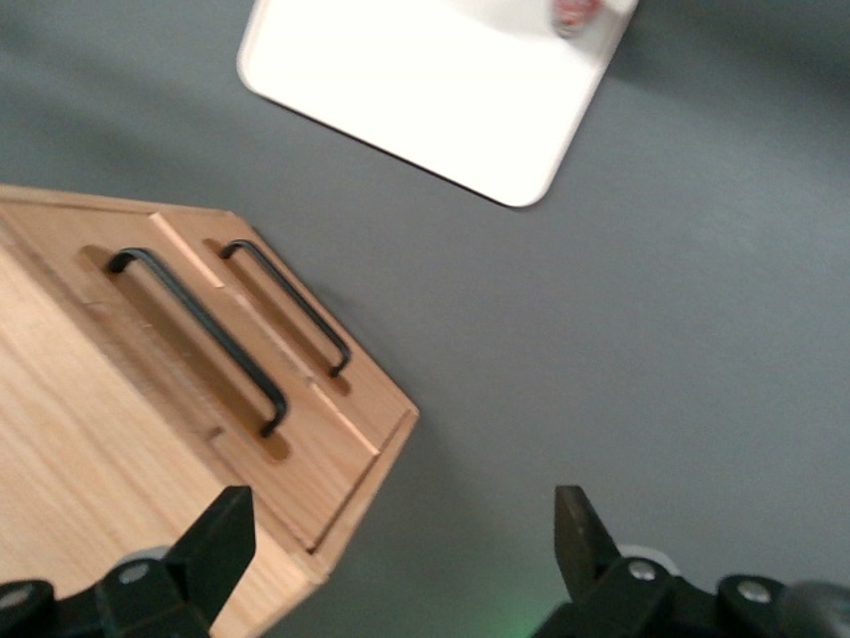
[request] Does aligning the hand with the handle located at (122, 258) involve moving right? Yes or no?
[reply] No
[request] Is the gripper going to be short of the handle located at (122, 258) even after moving 110 mm in the direction it points? Yes or no?
[reply] Yes
[request] by how far is the handle located at (122, 258) above or below the gripper axis in the wrist cam image
[reply] Up: 70 mm
